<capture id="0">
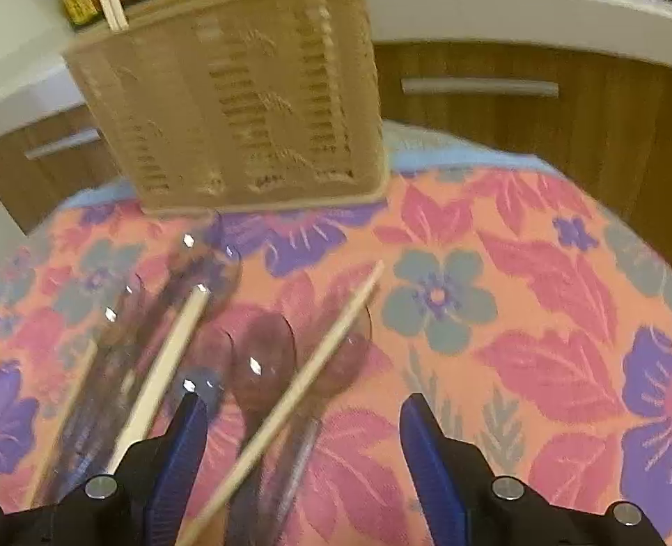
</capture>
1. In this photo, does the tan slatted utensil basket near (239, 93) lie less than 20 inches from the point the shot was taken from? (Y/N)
Y
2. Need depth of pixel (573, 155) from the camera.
Its depth is about 15.2 inches.
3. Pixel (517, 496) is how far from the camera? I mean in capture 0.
Roughly 2.8 inches.
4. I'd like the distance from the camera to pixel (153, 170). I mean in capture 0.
Roughly 10.8 inches from the viewpoint.
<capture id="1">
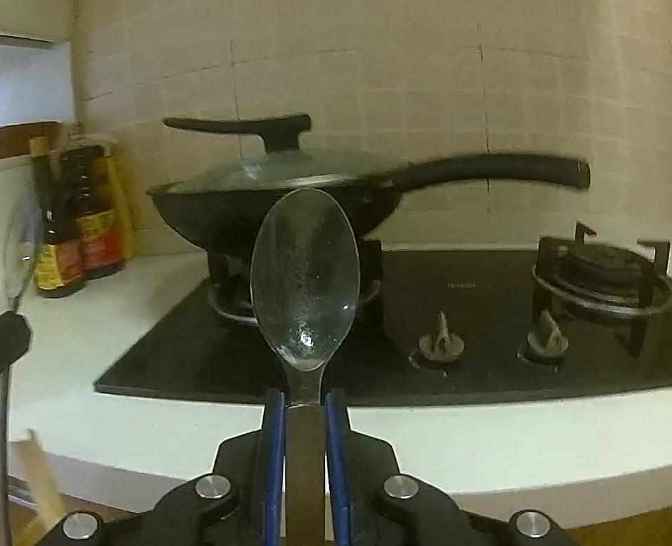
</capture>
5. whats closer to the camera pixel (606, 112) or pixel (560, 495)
Pixel (560, 495) is the nearer one.
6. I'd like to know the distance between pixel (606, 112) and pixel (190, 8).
That's roughly 32.6 inches.
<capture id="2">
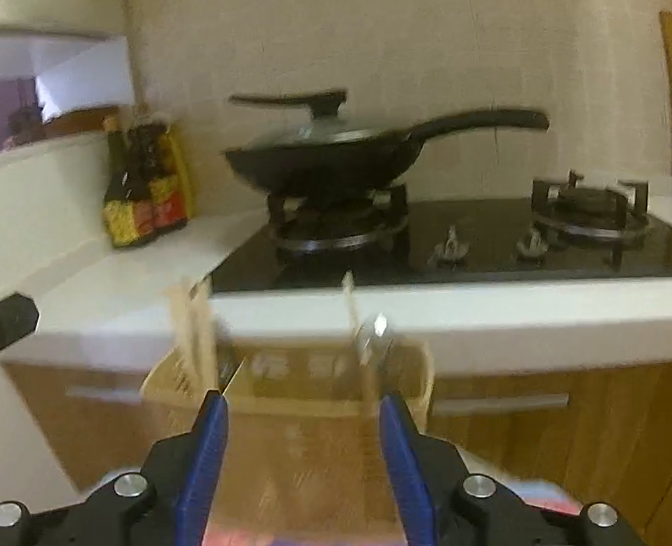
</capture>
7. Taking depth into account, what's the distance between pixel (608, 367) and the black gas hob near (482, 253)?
About 8.3 inches.
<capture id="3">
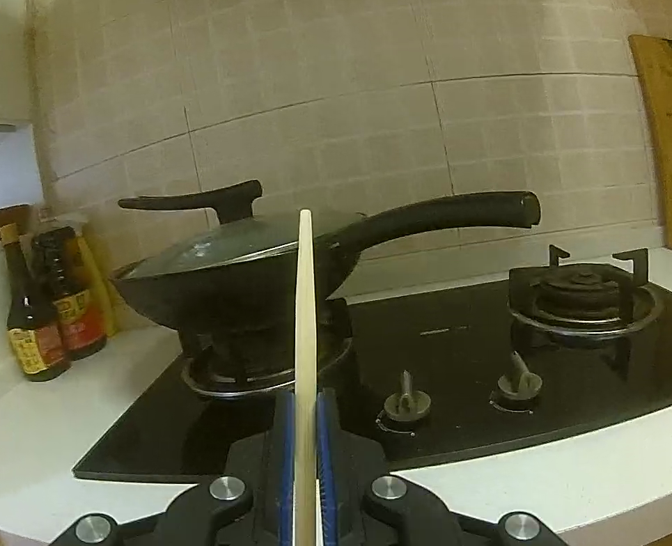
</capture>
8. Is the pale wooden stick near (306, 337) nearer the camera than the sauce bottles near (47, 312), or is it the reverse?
Closer: the pale wooden stick
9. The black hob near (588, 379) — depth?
I'd estimate 13.4 inches.
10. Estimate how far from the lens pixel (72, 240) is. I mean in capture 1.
24.6 inches or so.
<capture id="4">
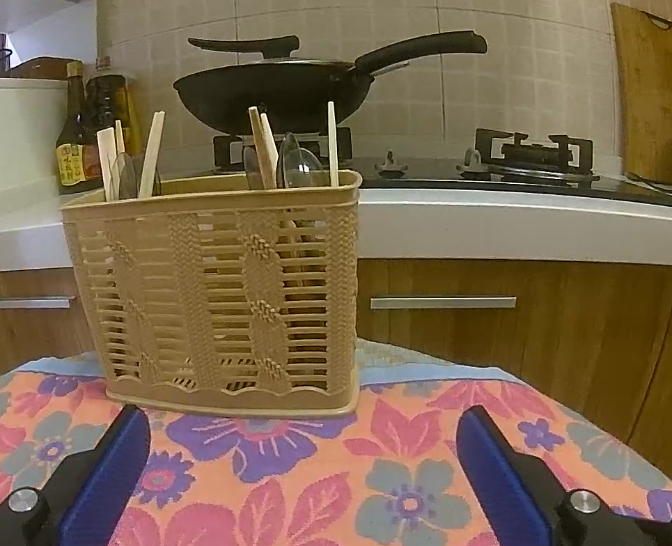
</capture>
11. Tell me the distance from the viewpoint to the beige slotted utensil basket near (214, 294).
About 9.4 inches.
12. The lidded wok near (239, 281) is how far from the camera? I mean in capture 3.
I'd estimate 15.0 inches.
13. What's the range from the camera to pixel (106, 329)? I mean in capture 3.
I'd say 30.5 inches.
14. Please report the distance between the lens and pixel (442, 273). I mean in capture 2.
Estimated at 18.4 inches.
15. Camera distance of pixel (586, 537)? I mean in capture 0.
I'd say 2.4 inches.
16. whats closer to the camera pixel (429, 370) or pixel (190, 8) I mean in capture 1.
Pixel (429, 370) is nearer.
